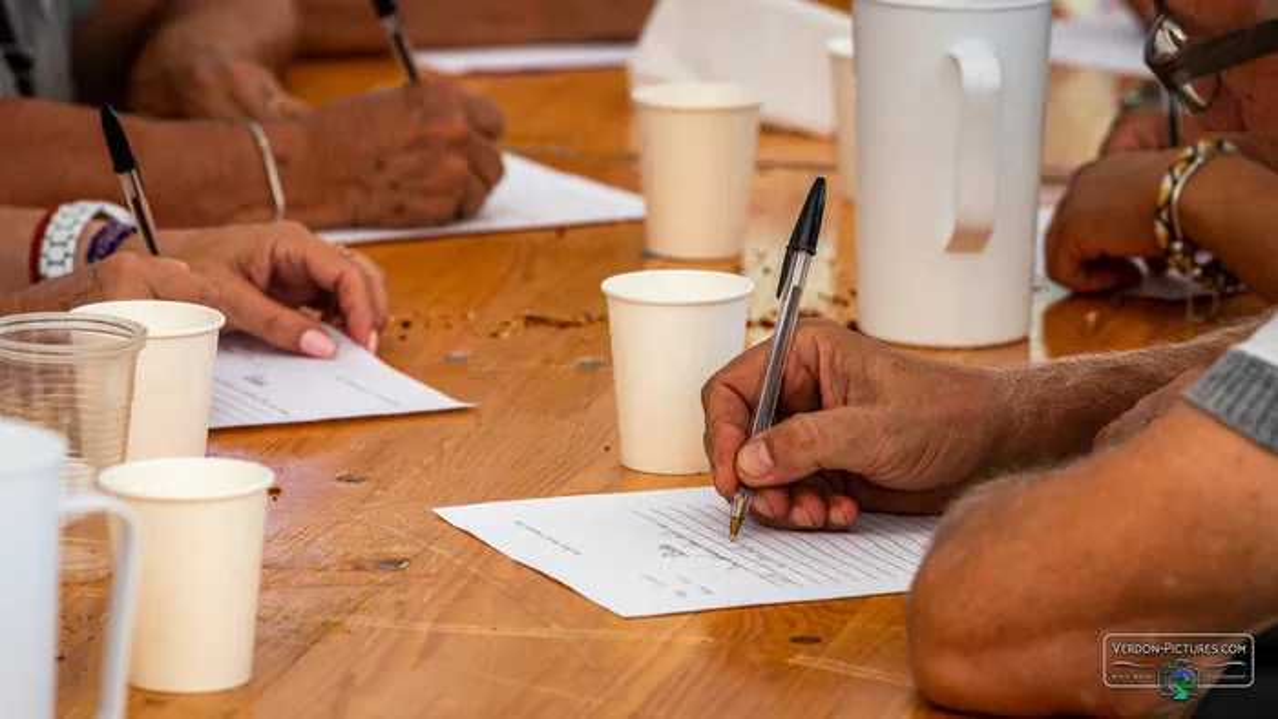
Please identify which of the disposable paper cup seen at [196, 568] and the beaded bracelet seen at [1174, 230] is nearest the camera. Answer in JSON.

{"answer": "disposable paper cup"}

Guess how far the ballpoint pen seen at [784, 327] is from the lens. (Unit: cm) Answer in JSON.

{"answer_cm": 105.4}

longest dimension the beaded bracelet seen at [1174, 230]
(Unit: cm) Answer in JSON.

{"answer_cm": 8.1}

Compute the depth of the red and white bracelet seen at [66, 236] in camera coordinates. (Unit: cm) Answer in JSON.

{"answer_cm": 130.4}

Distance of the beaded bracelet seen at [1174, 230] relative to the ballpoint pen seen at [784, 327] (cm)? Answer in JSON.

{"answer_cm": 35.7}

